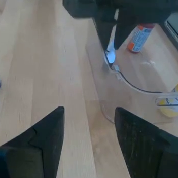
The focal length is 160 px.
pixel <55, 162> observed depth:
3.1 inches.
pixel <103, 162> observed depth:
9.3 inches.
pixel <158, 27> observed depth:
20.6 inches.
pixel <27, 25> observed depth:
15.7 inches.
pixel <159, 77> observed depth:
14.9 inches.
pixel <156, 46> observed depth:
17.9 inches.
